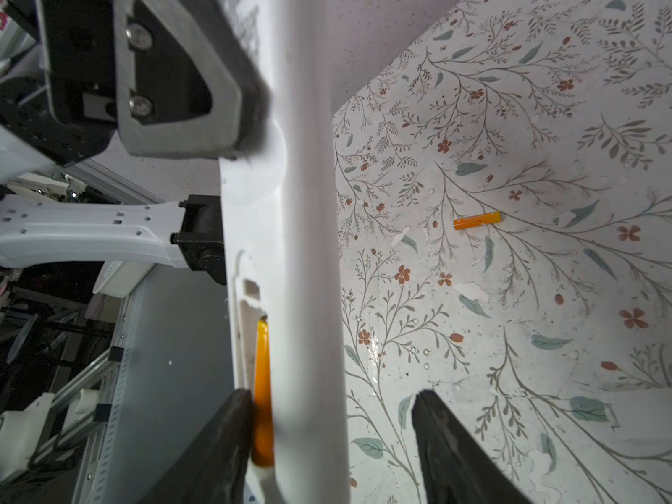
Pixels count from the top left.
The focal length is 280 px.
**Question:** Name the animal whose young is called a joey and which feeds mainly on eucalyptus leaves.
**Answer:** It is the koala.

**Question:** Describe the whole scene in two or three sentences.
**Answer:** A long, glossy white part with an orange piece visible in its side slot stands in the foreground between two dark, blurry gripper fingers, with black and white mechanical parts to the left. Behind it is a pale surface printed with leaves, stems and reddish flowers, on which a small orange cylinder lies. The lower left is darker and cluttered with equipment.

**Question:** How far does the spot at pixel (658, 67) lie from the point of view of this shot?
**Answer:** Approx. 250 mm.

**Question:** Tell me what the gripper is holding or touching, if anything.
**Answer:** A glossy white plastic part, apparently

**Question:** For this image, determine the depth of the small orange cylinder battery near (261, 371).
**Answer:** Approx. 88 mm.

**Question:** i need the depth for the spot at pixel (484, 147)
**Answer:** Approx. 318 mm.

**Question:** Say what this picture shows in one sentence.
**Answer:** A close-up view from a gripper shows a white plastic part in front of a floral-patterned surface with a small orange cylinder lying on it.

